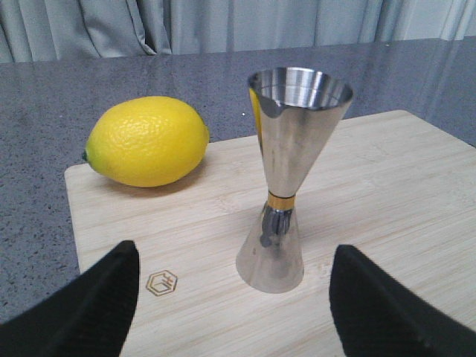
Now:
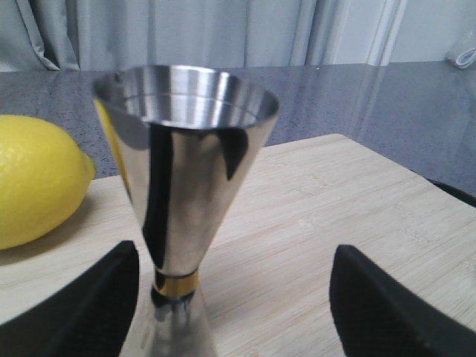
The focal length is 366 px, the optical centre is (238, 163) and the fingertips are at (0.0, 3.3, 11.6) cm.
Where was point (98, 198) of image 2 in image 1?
[208, 157]
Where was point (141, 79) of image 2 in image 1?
[271, 76]
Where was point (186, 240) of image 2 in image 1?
[292, 173]
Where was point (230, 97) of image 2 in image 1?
[322, 87]
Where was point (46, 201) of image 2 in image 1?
[184, 156]
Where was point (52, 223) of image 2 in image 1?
[185, 171]
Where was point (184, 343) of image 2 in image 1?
[285, 240]
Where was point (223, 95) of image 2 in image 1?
[317, 86]
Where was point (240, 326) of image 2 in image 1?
[317, 246]
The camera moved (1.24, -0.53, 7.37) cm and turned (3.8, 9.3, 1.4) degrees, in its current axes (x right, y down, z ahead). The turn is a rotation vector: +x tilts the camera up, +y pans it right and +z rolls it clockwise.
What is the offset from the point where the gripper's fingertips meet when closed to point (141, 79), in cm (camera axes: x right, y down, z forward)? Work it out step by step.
Match in image 1: (271, 76)
Lens distortion: small
With the camera's turn undone = (271, 76) rotated by (-3.8, -9.3, -1.4) degrees = (210, 101)
Disparity in x = 210 - 141 = 69 px
Pixels from centre = 210 - 238 = -28 px
Depth = (focal length · move right - pixels from centre · move ahead) / disparity = (366 · 1.24 - (-28) · 7.37) / 69 = (453.84 - (-206.36)) / 69 = 660.2 / 69 = 9.6 cm
Right of the camera = (x - centre x) · depth / focal length = (141 - 238) · 9.6 / 366 = -2.5 cm
Down from the camera = (y - centre y) · depth / focal length = (79 - 163) · 9.6 / 366 = -2.2 cm
From the fingertips = (right, down, depth) - fingertips = (-2.5, -2.2, 9.6) - (0.0, 3.3, 11.6) = (-2.5, -5.5, -2.0) cm
Is that point where the fingertips would close? no
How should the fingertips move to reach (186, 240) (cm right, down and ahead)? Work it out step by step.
Match in image 1: (292, 173)
Lens distortion: small
With the camera's turn undone = (292, 173) rotated by (-3.8, -9.3, -1.4) degrees = (233, 197)
Disparity in x = 233 - 186 = 47 px
Pixels from centre = 233 - 238 = -5 px
Depth = (focal length · move right - pixels from centre · move ahead) / disparity = (366 · 1.24 - (-5) · 7.37) / 47 = (453.84 - (-36.85)) / 47 = 490.69 / 47 = 10.4 cm
Right of the camera = (x - centre x) · depth / focal length = (186 - 238) · 10.4 / 366 = -1.5 cm
Down from the camera = (y - centre y) · depth / focal length = (240 - 163) · 10.4 / 366 = 2.2 cm
From the fingertips = (right, down, depth) - fingertips = (-1.5, 2.2, 10.4) - (0.0, 3.3, 11.6) = (-1.5, -1.1, -1.2) cm
Is that point where the fingertips would close? maybe
